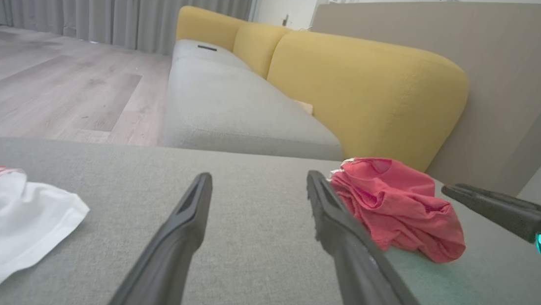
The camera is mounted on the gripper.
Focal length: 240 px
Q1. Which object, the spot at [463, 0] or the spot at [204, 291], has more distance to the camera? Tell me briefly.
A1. the spot at [463, 0]

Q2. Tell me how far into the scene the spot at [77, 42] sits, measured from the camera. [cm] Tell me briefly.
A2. Around 267.9 centimeters.

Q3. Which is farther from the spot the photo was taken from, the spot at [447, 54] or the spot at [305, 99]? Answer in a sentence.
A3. The spot at [305, 99] is the farther one.

